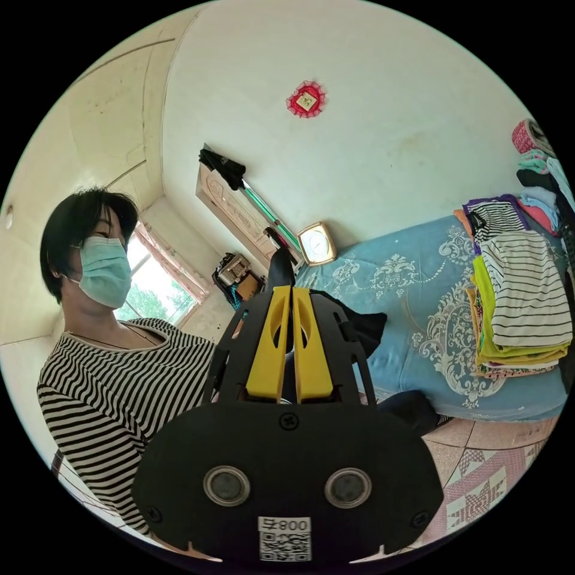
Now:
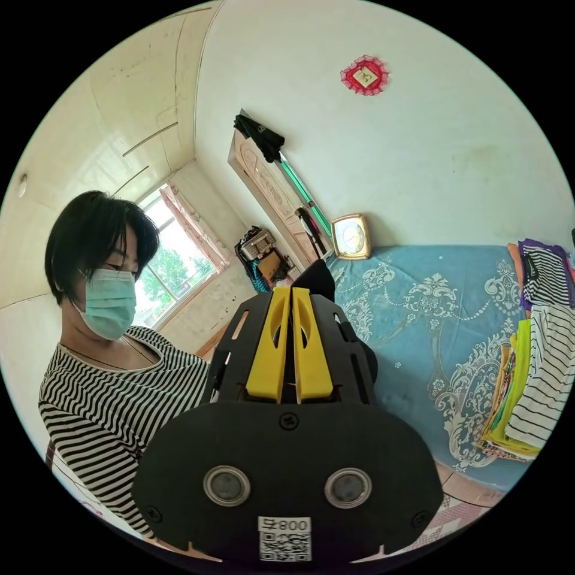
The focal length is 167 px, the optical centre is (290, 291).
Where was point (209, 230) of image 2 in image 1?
[185, 263]
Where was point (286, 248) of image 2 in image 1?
[261, 269]
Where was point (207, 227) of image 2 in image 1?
[183, 261]
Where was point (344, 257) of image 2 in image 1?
[314, 264]
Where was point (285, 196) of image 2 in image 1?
[252, 219]
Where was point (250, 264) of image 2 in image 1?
[229, 289]
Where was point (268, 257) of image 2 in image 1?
[245, 280]
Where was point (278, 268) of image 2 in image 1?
[257, 289]
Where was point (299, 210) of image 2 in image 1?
[267, 229]
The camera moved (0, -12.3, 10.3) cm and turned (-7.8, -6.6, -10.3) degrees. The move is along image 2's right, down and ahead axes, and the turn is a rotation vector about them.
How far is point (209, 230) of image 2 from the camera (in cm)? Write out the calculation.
In image 1: (185, 263)
Lens distortion: too large to triangulate
Depth by eye ≈ 304.9 cm
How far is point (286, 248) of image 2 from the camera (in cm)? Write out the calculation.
In image 1: (261, 269)
Lens distortion: small
With the camera's turn undone = (261, 269) rotated by (7.8, 6.6, 10.3) degrees = (286, 243)
Disparity in y = 243 − 248 = -5 px, too small to triangulate
Depth by eye ≈ 276.7 cm
